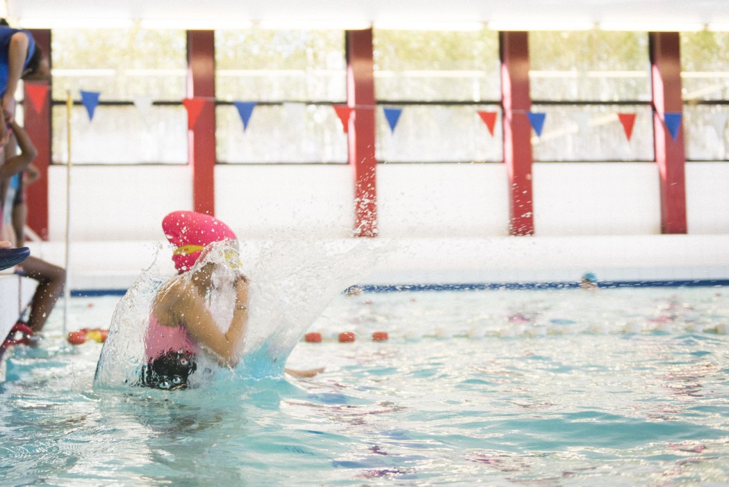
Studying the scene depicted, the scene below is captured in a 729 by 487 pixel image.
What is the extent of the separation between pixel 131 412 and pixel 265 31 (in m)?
9.57

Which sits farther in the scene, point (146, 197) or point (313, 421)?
point (146, 197)

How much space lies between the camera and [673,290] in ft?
29.1

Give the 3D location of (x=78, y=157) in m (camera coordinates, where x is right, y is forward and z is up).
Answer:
(-4.24, 10.90, 1.27)

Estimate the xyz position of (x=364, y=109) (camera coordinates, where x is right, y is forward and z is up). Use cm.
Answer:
(0, 1112, 202)

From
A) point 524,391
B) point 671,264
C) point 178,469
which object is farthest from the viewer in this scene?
point 671,264

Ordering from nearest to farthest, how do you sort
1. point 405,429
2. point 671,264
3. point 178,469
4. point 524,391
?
point 178,469 < point 405,429 < point 524,391 < point 671,264

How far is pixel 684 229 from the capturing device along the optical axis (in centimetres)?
1150

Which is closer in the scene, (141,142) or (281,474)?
(281,474)

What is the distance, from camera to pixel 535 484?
1657mm

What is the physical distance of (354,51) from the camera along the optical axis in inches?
438

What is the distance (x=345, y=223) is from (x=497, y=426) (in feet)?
29.4

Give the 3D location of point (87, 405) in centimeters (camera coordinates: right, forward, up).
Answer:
(-98, 261, -58)

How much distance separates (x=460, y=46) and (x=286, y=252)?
357 inches

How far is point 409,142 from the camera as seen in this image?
1143cm

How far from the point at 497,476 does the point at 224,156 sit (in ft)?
32.4

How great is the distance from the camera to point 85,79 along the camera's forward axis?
10.8 meters

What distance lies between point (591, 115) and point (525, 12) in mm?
2038

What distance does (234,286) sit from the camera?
2.66m

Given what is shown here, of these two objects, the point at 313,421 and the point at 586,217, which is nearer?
the point at 313,421

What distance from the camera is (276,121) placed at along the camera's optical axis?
1114cm

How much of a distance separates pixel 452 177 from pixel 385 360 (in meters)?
7.88

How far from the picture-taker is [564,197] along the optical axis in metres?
11.5
